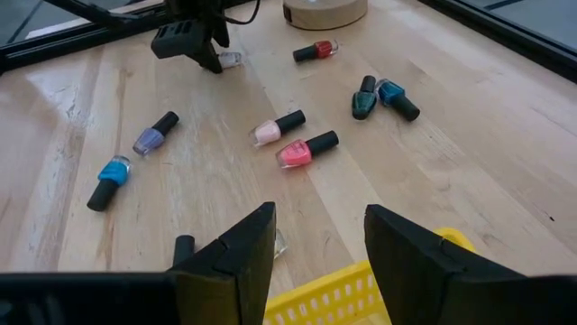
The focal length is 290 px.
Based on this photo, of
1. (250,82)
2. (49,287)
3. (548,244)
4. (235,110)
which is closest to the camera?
(49,287)

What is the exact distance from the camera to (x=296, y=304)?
0.155 metres

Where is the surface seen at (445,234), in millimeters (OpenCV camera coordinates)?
(87, 39, 162)

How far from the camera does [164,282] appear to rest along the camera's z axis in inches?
1.35

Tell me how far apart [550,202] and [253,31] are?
0.455 meters

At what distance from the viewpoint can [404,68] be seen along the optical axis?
14.30 inches

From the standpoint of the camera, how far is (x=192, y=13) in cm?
35.0

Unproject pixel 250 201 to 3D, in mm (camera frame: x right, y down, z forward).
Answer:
(-36, 35, 265)

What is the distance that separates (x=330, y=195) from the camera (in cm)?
25.7

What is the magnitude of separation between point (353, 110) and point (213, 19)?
220 millimetres

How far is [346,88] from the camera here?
35.3 centimetres

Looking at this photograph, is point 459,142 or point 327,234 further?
point 459,142

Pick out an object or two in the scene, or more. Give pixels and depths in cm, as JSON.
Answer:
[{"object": "red bottle", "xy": [315, 50], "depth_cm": 39.7}]

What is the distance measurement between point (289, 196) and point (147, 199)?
0.463 ft

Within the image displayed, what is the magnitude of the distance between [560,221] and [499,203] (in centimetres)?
3.8

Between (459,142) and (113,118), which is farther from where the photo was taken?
(113,118)

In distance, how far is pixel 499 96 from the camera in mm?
307

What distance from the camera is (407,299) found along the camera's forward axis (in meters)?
0.072
